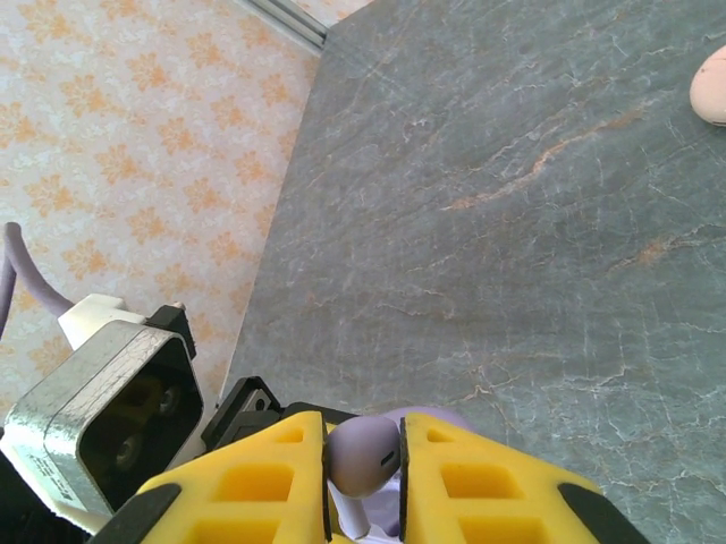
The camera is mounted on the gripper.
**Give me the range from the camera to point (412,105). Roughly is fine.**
About 50 cm.

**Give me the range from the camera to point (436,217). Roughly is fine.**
About 42 cm.

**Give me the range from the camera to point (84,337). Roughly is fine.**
About 15 cm.

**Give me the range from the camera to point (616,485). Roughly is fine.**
About 25 cm.

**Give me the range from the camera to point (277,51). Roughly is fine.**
About 75 cm.

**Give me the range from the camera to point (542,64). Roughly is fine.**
About 37 cm.

